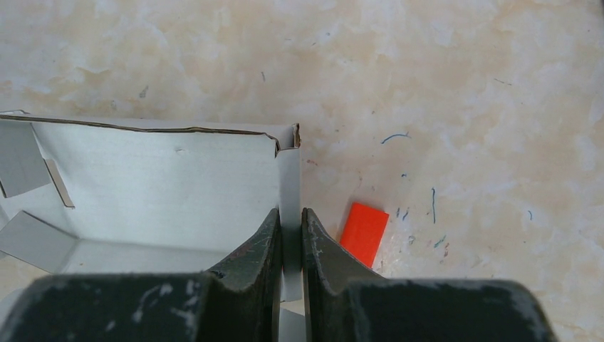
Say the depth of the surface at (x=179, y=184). 5.7 in.
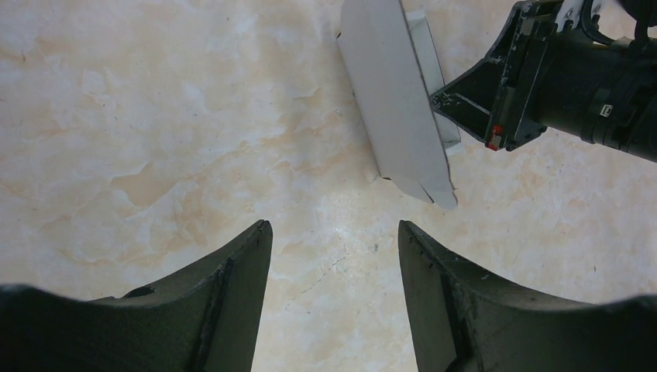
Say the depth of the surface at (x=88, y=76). 9.1 in.
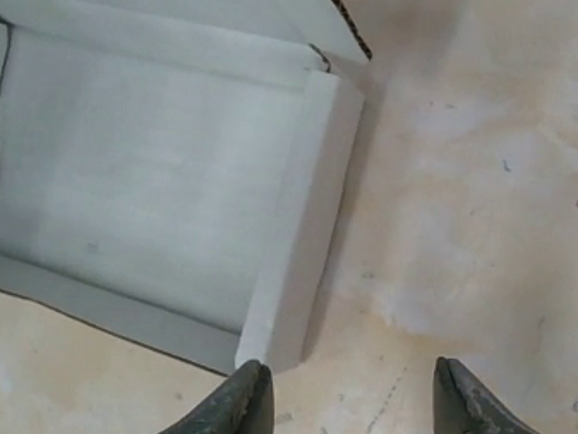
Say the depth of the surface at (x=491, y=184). 7.6 in.
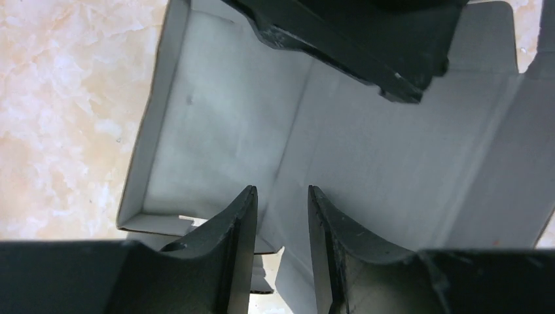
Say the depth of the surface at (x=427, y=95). 4.2 in.
